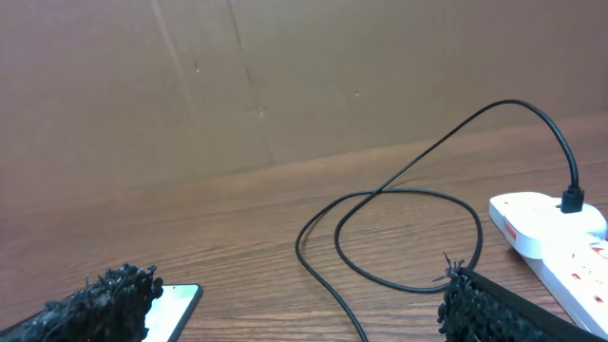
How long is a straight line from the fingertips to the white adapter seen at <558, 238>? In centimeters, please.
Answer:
26.9 cm.
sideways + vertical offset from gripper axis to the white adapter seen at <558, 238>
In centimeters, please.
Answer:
Right by 21.4 cm, down by 8.7 cm.
